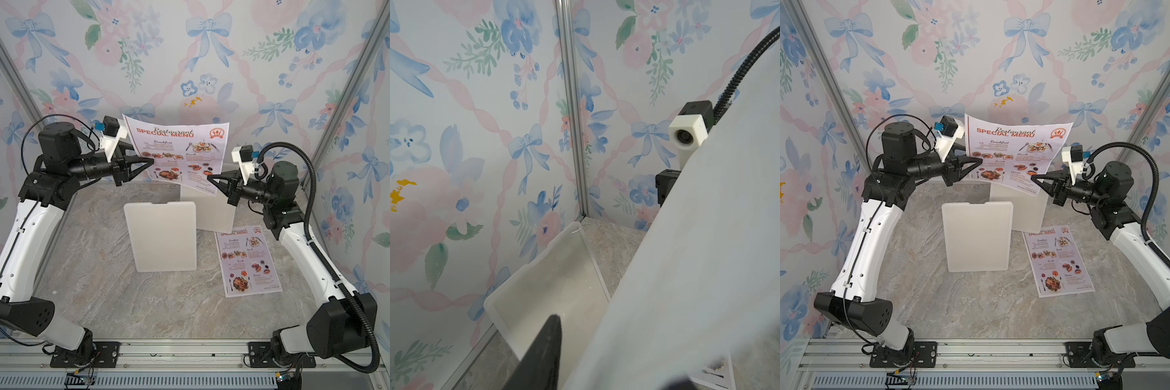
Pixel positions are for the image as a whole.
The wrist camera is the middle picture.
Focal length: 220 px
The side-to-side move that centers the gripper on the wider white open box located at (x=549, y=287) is 9.8 centimeters to the left.
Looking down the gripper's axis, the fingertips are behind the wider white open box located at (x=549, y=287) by 24.5 centimeters.
